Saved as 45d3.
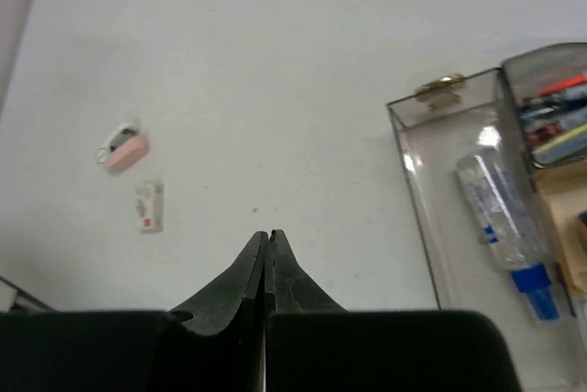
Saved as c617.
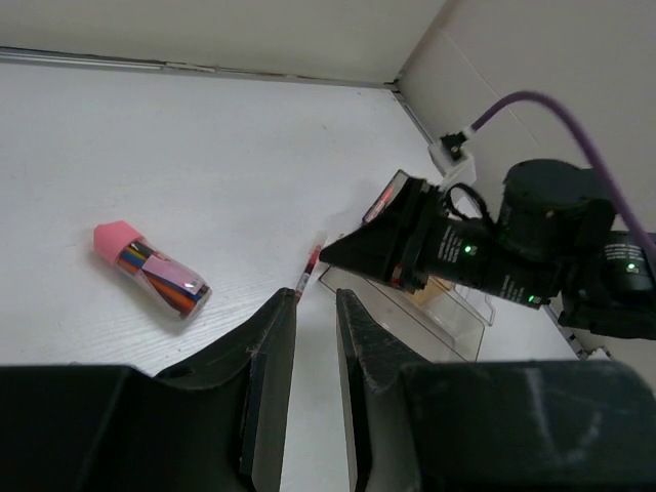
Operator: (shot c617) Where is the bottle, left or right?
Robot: left
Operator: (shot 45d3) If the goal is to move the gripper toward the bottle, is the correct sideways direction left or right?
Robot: right
